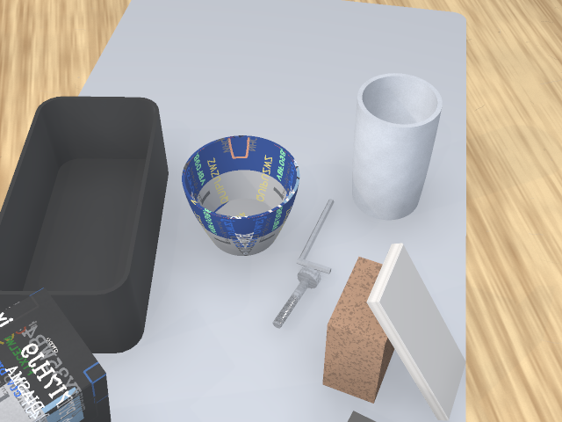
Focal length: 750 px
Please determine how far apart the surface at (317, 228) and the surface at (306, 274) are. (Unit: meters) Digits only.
0.048
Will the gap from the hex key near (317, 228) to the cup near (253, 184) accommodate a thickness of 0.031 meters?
no
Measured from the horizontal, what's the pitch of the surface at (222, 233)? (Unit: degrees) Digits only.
76
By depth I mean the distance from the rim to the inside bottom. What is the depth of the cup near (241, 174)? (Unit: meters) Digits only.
0.046
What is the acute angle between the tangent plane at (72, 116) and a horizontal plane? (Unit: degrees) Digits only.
90
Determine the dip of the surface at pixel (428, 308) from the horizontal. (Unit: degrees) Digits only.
60
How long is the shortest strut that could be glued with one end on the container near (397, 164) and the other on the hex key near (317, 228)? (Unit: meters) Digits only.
0.014
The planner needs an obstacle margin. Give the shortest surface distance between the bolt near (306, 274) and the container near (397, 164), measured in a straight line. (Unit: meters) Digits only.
0.069
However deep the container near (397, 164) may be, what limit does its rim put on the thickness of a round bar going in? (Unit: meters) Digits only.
0.048
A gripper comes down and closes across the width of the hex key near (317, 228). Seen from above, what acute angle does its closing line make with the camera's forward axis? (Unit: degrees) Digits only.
67
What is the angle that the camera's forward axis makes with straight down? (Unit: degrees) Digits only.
42
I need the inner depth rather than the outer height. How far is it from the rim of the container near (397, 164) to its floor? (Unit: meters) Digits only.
0.085
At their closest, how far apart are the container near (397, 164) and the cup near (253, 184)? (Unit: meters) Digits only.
0.042
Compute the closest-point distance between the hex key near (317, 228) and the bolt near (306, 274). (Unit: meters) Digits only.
0.008
